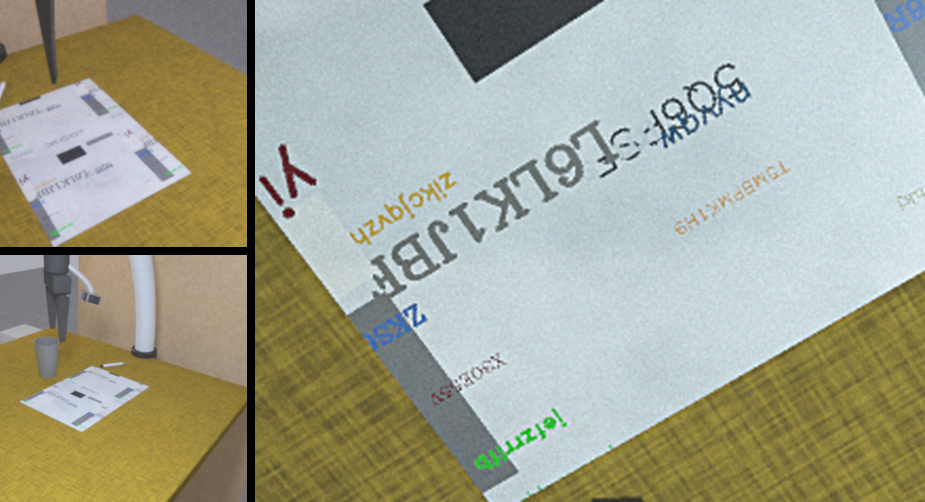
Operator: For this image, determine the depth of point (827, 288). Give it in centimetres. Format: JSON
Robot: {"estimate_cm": 28.3}
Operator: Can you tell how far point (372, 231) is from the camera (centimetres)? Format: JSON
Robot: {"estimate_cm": 26.0}
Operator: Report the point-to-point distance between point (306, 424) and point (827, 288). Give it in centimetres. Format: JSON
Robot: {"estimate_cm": 15.6}
